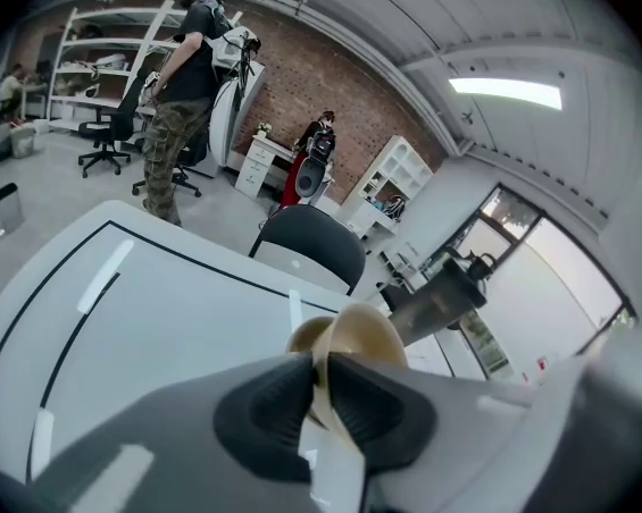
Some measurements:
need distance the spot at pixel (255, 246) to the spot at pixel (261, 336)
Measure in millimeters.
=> roughly 483 millimeters
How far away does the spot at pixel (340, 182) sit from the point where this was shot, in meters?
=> roughly 2.913 meters
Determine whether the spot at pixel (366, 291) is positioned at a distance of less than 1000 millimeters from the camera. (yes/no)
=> no
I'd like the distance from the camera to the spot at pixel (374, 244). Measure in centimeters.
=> roughly 344.7 centimeters
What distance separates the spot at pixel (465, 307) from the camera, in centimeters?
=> roughly 19.9 centimeters
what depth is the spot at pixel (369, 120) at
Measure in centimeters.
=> roughly 229.6 centimeters
